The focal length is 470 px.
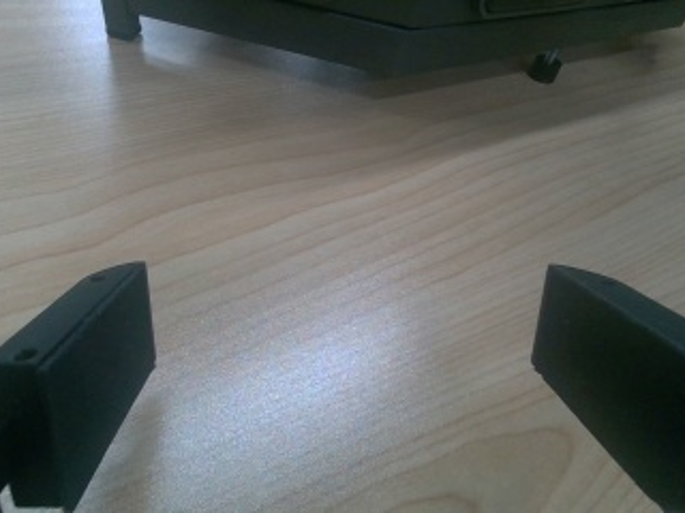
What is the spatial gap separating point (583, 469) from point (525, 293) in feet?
0.19

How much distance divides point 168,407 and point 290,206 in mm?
85

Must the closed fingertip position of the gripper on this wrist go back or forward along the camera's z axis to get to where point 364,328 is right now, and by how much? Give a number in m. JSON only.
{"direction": "forward", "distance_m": 0.029}

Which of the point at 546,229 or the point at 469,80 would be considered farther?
the point at 469,80

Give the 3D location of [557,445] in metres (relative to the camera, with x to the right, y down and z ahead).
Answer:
(0.058, 0.052, 0.132)

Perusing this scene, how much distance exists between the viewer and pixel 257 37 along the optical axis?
8.96 inches

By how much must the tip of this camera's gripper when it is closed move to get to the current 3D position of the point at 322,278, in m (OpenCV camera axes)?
(-0.007, 0.000, 0.038)

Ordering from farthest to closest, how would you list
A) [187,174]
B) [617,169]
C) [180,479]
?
[617,169], [187,174], [180,479]

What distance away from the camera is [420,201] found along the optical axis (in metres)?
0.19

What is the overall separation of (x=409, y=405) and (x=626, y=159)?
0.19 meters

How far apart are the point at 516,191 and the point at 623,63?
21.1cm

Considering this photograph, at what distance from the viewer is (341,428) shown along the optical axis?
0.12 metres

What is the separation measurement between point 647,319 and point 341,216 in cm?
11.0

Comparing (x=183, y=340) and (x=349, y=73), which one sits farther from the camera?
(x=349, y=73)

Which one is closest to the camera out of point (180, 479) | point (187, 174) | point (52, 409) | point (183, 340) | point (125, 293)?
point (52, 409)

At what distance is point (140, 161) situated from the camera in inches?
6.71

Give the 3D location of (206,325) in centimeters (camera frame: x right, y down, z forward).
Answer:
(-3.9, 2.0, 13.1)

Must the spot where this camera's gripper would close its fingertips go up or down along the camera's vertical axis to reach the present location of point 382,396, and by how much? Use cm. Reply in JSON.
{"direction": "down", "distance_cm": 3.1}

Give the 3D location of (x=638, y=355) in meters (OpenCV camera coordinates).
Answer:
(0.047, 0.016, 0.078)

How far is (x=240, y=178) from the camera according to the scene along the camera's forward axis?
0.577 ft

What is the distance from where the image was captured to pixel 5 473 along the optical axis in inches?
2.35

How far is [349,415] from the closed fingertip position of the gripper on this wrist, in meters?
0.04

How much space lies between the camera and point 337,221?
0.17 m

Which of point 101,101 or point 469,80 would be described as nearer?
point 101,101

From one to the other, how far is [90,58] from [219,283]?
5.81 inches

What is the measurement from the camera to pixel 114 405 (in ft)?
0.26

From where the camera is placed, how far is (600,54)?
0.34 m
